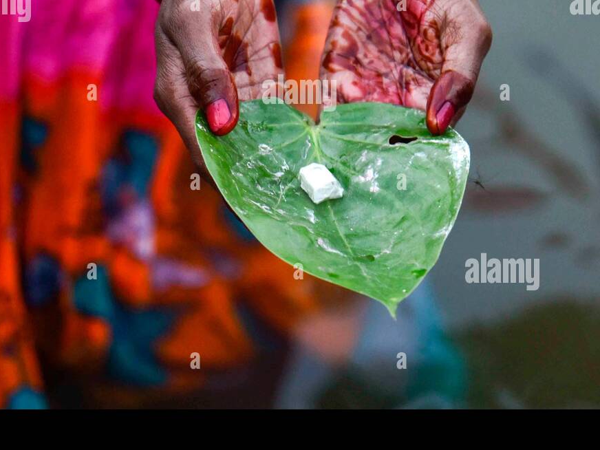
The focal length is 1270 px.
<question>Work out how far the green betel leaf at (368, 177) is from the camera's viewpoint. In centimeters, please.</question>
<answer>57.7</answer>
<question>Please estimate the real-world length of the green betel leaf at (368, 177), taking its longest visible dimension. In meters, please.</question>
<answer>0.117</answer>
